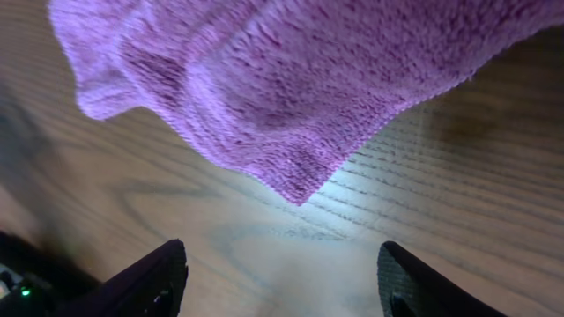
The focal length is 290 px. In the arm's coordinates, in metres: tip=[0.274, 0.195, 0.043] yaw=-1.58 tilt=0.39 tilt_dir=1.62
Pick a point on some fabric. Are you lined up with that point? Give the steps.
Fabric: at (298, 167)
Going straight down, the gripper lands at: (320, 186)
Error right in the picture: about -0.011 m
Error up in the picture: about 0.009 m
Picture right, in the arm's axes = (cos(yaw), sin(yaw)) = (cos(-1.58), sin(-1.58)) = (-0.009, -1.000)
Picture up, in the arm's axes = (-sin(yaw), cos(yaw)) = (1.000, -0.009)
Move = error right * picture right + error up * picture up = -0.011 * (-0.009, -1.000) + 0.009 * (1.000, -0.009) = (0.009, 0.011) m
Goal = tip + move = (0.274, 0.195) + (0.009, 0.011) = (0.283, 0.206) m
Distance to move = sqrt(0.009^2 + 0.011^2) = 0.014 m
Lined up (within 0.02 m)? 0.014 < 0.02, so yes
